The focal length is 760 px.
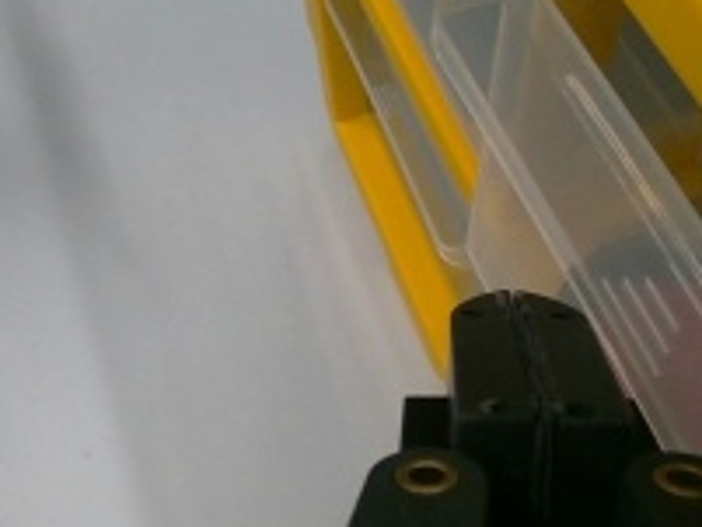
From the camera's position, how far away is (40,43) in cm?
38.9

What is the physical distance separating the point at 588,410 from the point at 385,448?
0.206 meters

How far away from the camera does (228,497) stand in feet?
0.908

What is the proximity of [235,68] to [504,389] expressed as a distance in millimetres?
317

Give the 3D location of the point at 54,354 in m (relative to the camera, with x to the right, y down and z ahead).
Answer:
(-0.115, 0.036, 0.309)

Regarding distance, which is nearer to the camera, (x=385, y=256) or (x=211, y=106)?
(x=385, y=256)

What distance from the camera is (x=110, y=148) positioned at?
35.6 cm

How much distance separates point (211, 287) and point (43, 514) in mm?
103

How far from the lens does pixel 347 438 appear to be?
28.3 cm

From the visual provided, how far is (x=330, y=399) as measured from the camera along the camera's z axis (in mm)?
291

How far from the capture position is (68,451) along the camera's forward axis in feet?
0.951

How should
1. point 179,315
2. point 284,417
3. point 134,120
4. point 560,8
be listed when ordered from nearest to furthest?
point 560,8, point 284,417, point 179,315, point 134,120

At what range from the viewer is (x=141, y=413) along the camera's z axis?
0.295 m

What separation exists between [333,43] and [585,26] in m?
0.185

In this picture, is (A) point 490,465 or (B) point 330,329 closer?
(A) point 490,465

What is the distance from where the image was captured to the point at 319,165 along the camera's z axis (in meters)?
0.344

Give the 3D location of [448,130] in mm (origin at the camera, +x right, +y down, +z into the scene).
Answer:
(25, -34, 193)
